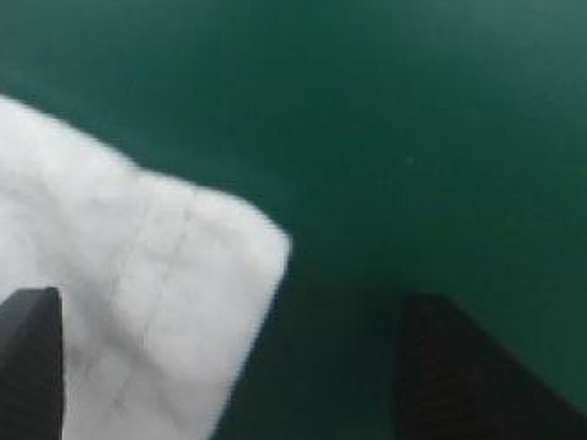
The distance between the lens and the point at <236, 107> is 124 mm.
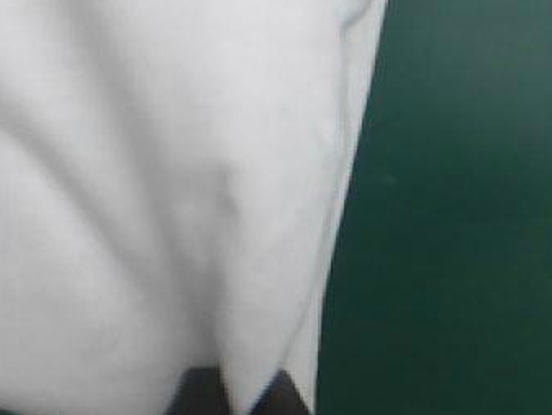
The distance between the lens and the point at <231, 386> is 110 mm.
